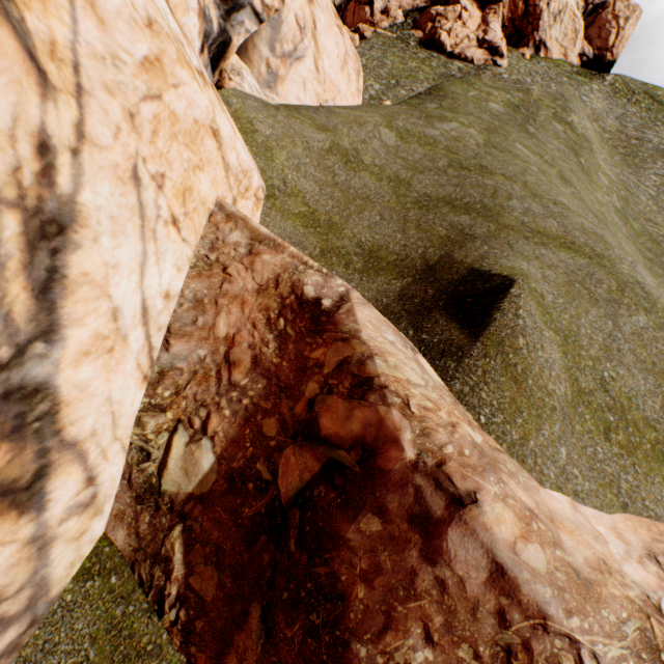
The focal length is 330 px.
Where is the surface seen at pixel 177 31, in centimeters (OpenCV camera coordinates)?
(-278, -542, 600)

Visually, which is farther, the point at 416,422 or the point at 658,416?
the point at 658,416

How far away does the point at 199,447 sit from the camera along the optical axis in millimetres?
4574

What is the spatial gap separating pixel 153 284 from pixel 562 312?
25.1ft

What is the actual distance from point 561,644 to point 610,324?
645cm

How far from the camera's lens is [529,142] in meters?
16.9

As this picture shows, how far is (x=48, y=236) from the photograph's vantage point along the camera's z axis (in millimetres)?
3361

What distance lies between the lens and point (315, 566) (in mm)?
3299

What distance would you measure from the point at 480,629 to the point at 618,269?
9.01 metres

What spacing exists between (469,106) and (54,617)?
24220 mm

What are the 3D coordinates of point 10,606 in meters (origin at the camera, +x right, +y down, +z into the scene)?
(-3.26, 2.79, 3.37)

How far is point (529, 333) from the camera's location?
5.76 metres

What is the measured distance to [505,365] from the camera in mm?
5516

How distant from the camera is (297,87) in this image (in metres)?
14.9

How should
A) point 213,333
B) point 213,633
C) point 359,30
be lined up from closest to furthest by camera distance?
point 213,633 < point 213,333 < point 359,30

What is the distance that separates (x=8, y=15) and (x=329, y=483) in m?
5.13

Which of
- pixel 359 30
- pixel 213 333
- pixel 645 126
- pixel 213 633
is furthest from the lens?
pixel 359 30

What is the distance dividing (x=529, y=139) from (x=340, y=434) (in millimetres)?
20289

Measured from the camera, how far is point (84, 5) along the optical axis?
380 centimetres

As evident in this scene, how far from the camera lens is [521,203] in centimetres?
1012

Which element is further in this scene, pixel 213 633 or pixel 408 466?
pixel 213 633

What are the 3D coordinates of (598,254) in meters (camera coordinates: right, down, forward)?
(6.85, -1.99, 8.55)

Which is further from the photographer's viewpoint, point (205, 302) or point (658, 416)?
point (658, 416)
